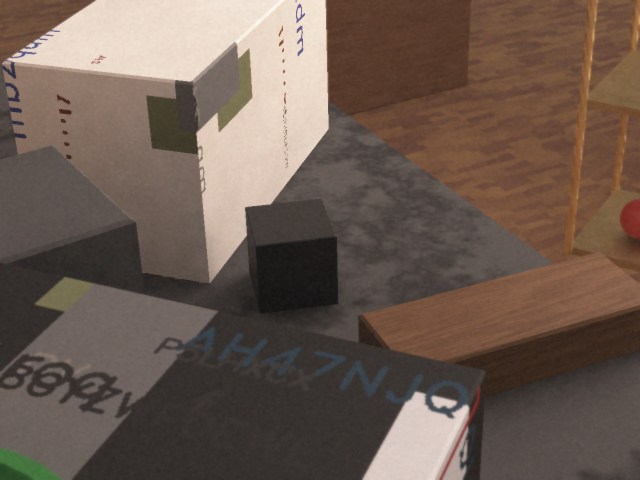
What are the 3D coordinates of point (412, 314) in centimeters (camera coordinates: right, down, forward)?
(2.8, 2.2, 34.2)

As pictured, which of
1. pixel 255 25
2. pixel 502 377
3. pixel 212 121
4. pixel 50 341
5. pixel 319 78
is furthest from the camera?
pixel 319 78

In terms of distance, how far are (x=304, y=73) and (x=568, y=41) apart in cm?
265.3

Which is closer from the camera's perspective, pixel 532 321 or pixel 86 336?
pixel 86 336

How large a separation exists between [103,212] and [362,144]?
194 mm

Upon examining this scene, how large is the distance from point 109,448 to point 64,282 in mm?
60

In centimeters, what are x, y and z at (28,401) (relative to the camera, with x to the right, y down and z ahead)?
(-5.6, 3.1, 22.1)

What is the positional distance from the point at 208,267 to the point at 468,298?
92 mm

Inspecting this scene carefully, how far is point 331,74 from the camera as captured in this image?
2545 mm

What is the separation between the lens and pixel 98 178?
1.259ft

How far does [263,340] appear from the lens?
0.24 meters

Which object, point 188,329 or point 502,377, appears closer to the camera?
point 188,329

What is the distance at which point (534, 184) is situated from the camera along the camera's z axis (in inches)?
90.82

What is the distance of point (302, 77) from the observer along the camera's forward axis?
453mm

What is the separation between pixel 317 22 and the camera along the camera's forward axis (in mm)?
461

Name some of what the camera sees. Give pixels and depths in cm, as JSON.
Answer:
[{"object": "box", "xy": [178, 113], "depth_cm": 36.1}]

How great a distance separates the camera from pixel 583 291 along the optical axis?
351mm

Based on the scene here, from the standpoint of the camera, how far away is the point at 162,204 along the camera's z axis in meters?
0.38
